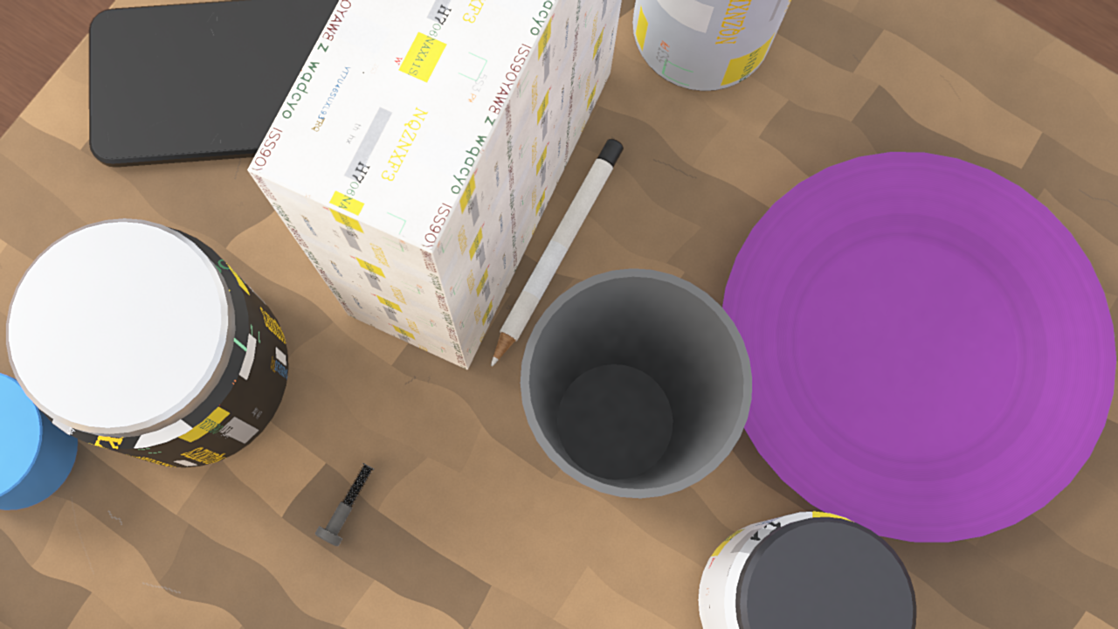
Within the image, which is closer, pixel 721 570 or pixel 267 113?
pixel 721 570

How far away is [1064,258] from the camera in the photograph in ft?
1.75

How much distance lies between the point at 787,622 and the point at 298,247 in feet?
0.89

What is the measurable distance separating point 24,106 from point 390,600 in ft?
2.93

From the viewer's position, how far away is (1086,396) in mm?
522

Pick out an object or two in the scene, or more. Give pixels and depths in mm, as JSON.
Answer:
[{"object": "jar", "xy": [146, 344], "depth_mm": 431}, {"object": "pen", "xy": [558, 246], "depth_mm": 539}]

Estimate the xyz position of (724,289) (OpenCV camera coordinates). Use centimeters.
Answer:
(7.5, -1.1, 54.5)

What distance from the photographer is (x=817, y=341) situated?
0.54m

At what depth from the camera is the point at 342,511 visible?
20.15 inches

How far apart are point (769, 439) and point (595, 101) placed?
17.4 cm

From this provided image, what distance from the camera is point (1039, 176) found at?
0.56 meters

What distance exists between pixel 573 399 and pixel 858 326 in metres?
0.13

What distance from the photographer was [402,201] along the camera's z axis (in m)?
0.35

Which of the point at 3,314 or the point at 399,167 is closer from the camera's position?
the point at 399,167

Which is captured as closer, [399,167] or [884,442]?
[399,167]

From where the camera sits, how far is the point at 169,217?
54.7 centimetres

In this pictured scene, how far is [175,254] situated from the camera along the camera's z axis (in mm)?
438

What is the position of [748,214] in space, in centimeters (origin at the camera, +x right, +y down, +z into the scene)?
(8.7, -4.6, 55.3)
